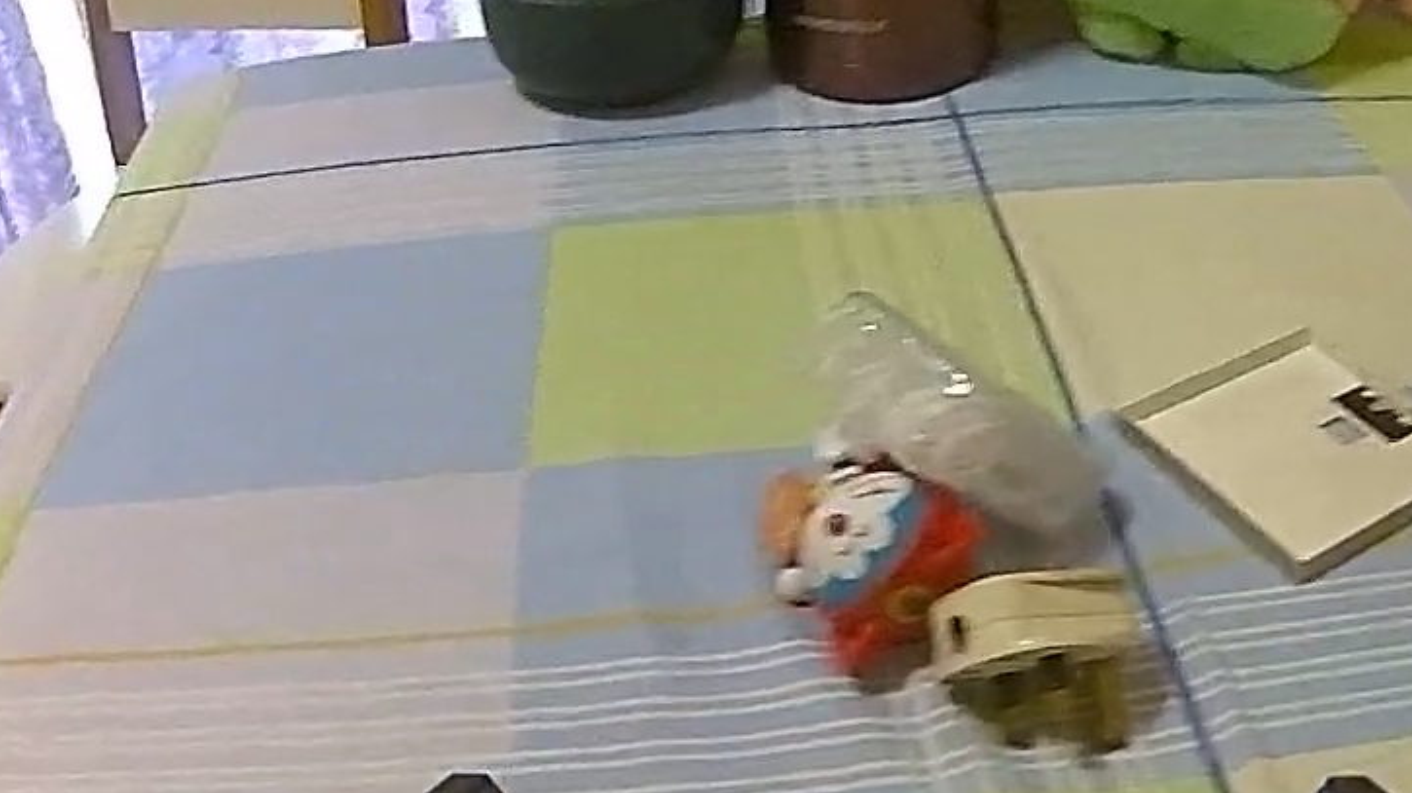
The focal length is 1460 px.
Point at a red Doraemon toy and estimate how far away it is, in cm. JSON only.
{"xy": [859, 536], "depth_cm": 35.9}
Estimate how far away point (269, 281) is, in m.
0.521
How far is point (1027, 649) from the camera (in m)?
0.333
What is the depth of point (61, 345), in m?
0.485
